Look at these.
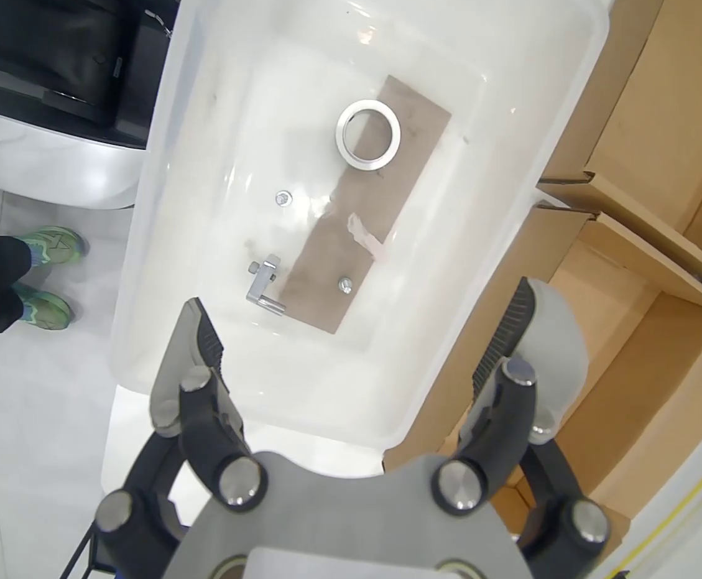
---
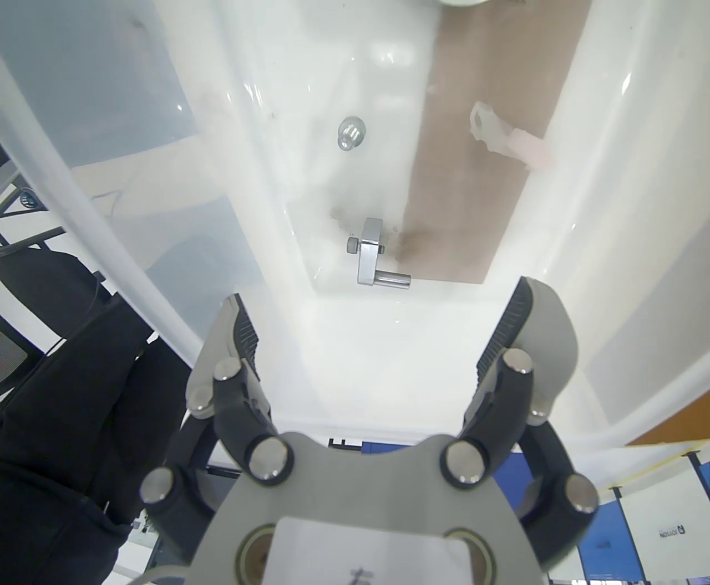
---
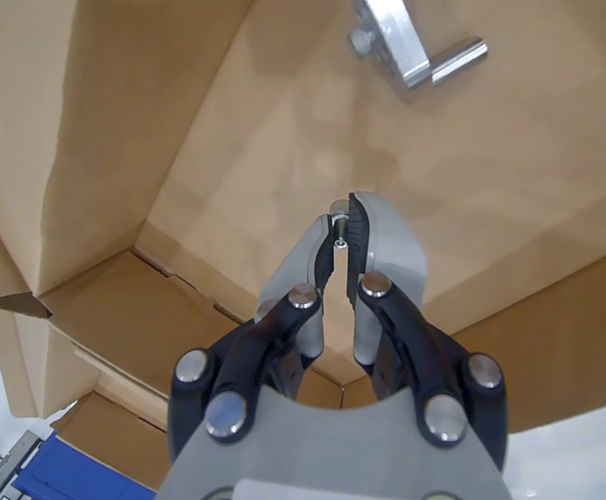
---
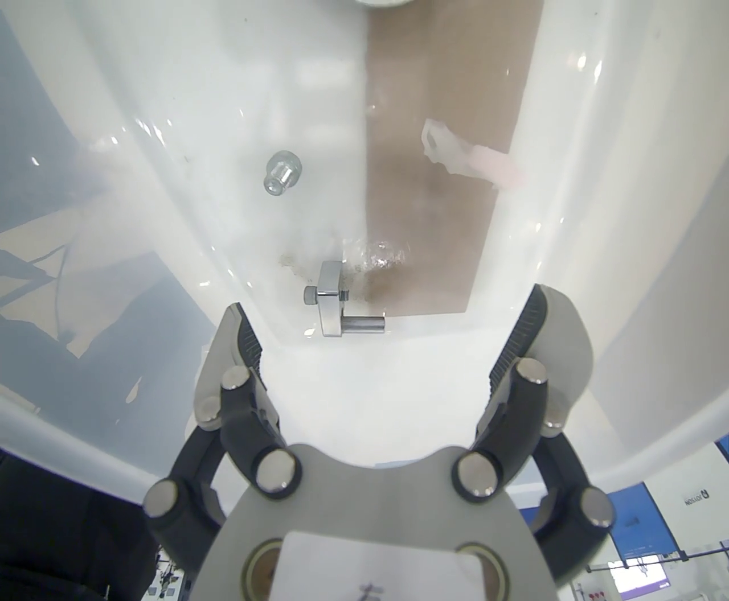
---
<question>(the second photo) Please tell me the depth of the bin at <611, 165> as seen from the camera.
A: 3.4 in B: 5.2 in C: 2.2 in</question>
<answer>B: 5.2 in</answer>
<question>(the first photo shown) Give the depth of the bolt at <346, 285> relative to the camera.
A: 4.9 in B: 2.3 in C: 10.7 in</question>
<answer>C: 10.7 in</answer>
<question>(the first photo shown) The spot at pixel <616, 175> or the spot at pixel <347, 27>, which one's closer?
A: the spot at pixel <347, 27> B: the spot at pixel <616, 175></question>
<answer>A: the spot at pixel <347, 27></answer>
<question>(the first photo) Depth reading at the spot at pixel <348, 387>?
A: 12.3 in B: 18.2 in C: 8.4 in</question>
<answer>A: 12.3 in</answer>
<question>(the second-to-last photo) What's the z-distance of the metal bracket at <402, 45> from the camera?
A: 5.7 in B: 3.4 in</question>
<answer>B: 3.4 in</answer>
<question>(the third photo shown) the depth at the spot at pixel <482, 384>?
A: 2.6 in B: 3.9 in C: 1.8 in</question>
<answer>A: 2.6 in</answer>
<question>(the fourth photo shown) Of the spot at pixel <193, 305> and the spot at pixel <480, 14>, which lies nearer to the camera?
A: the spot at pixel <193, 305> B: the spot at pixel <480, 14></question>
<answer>B: the spot at pixel <480, 14></answer>
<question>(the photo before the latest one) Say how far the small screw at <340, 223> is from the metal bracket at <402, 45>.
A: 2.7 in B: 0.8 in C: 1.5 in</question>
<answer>A: 2.7 in</answer>
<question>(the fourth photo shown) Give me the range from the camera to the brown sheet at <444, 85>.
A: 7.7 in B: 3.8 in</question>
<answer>B: 3.8 in</answer>
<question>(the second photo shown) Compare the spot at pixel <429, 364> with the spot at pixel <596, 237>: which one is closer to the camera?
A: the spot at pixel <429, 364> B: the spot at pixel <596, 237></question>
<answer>B: the spot at pixel <596, 237></answer>
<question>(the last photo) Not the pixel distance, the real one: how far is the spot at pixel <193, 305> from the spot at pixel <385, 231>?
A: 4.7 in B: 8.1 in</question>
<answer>A: 4.7 in</answer>
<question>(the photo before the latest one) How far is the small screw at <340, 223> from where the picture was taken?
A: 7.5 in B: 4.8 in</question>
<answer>B: 4.8 in</answer>
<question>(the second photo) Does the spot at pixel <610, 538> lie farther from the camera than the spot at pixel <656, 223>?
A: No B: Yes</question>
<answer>B: Yes</answer>
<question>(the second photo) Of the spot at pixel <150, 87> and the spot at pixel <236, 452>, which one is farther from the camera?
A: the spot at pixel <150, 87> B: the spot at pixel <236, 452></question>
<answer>A: the spot at pixel <150, 87></answer>
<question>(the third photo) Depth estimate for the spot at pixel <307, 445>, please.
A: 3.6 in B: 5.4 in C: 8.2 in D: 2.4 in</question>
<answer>D: 2.4 in</answer>
